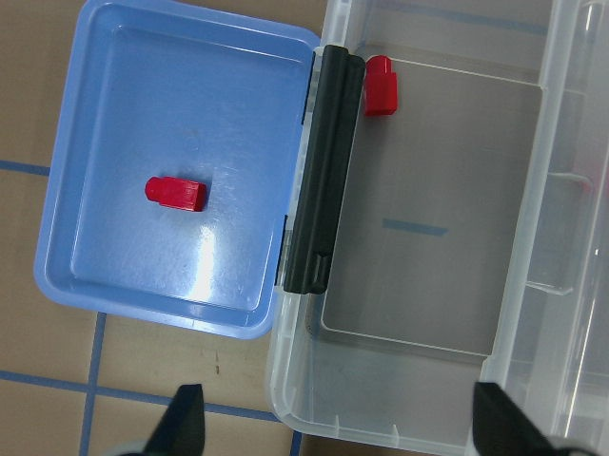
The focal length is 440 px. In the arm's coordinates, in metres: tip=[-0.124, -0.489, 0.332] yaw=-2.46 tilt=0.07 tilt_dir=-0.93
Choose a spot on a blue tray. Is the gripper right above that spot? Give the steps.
Blue tray: at (183, 90)
Where the gripper would land: (317, 269)
Error right in the picture ≈ -0.147 m
Error up in the picture ≈ 0.200 m
Picture right, in the arm's axes = (cos(yaw), sin(yaw)) = (cos(-2.46), sin(-2.46)) = (-0.777, -0.630)
Picture up, in the arm's axes = (-sin(yaw), cos(yaw)) = (0.630, -0.777)
Move = error right * picture right + error up * picture up = -0.147 * (-0.777, -0.630) + 0.200 * (0.630, -0.777) = (0.240, -0.063) m
Target = tip + move = (-0.124, -0.489) + (0.240, -0.063) = (0.116, -0.552) m
Distance to move = sqrt(0.240^2 + (-0.063)^2) = 0.248 m
Lined up (within 0.02 m)? 0.248 >= 0.02, so no
